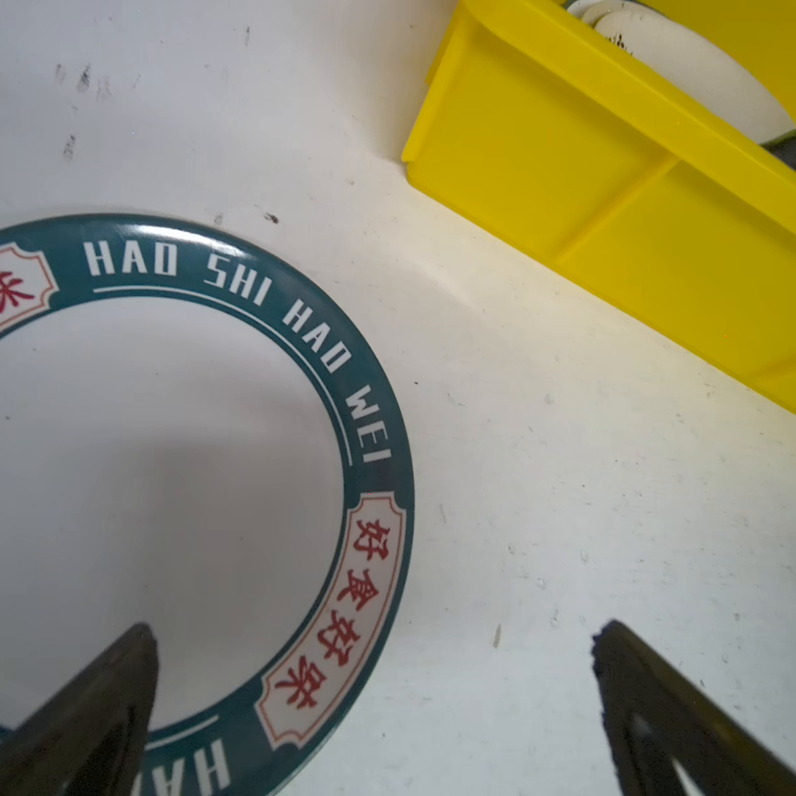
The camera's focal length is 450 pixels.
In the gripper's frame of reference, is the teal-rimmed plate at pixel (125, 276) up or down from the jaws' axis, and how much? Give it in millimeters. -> up by 48 millimetres
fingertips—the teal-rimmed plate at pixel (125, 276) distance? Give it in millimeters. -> roughly 146 millimetres
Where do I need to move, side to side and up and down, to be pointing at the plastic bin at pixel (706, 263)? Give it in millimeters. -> right by 166 millimetres / up by 40 millimetres
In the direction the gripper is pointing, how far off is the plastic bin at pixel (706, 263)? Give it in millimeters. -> roughly 159 millimetres
